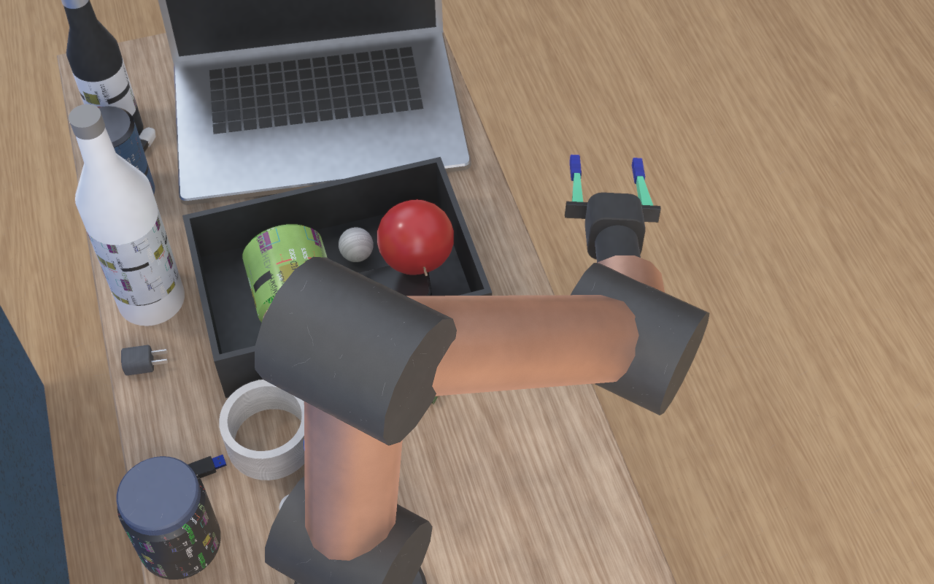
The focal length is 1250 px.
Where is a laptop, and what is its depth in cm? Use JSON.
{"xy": [307, 93], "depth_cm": 158.7}
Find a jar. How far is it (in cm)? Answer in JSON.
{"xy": [168, 517], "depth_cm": 114.0}
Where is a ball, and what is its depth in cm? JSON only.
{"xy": [355, 244], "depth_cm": 141.6}
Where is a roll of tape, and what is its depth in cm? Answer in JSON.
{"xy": [249, 406], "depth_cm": 131.8}
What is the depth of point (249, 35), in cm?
160.7
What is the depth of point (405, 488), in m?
1.28
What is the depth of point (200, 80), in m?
1.60
